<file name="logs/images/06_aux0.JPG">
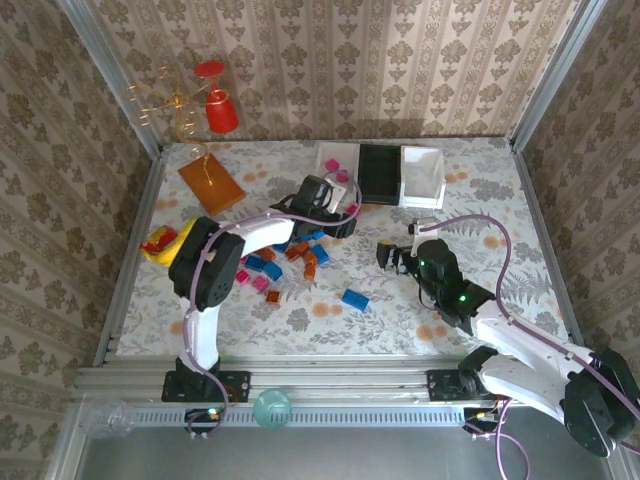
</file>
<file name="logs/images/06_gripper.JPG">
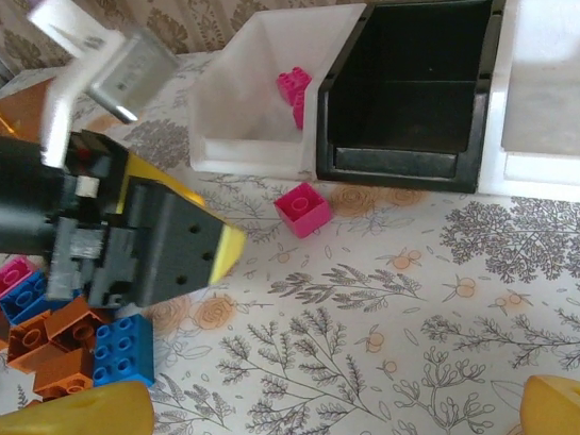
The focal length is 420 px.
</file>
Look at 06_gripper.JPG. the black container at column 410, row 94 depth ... 408 mm
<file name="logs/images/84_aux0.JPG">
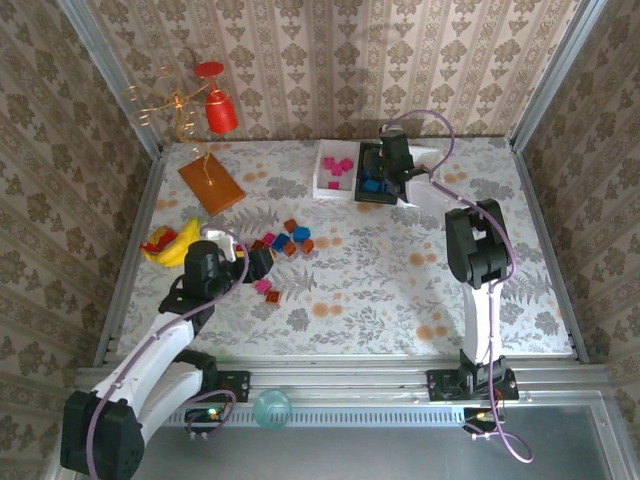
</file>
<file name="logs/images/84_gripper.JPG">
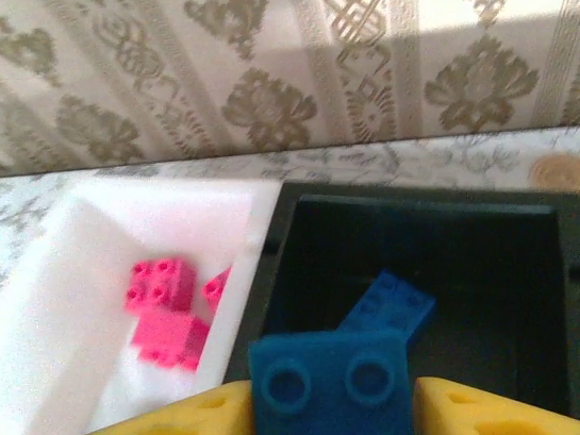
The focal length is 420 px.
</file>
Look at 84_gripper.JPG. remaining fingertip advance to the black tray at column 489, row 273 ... 100 mm
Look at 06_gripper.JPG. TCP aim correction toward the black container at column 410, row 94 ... right: 79 mm and up: 31 mm
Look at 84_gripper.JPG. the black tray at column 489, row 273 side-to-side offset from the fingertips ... right: 73 mm
